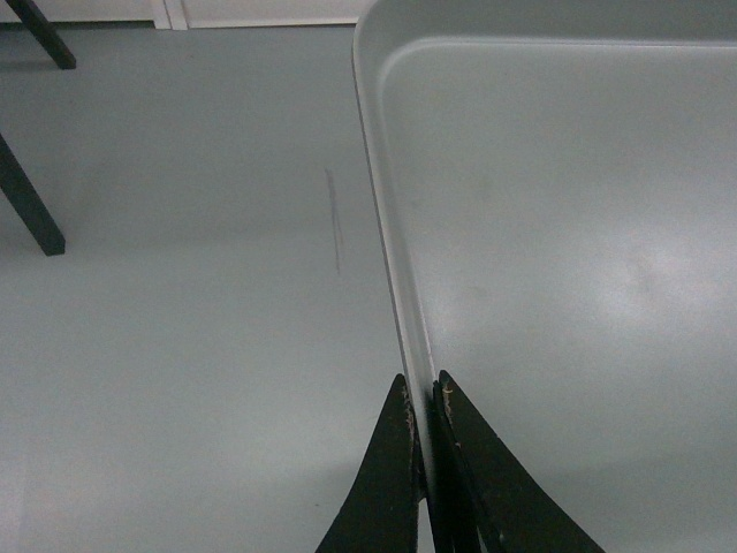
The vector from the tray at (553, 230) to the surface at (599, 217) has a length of 16 millimetres.
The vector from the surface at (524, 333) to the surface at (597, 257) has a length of 32 millimetres.
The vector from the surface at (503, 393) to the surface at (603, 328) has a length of 32 millimetres.
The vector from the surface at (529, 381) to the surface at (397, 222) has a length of 49 millimetres.
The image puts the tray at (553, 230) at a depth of 123 millimetres.
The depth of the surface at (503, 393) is 104 millimetres.
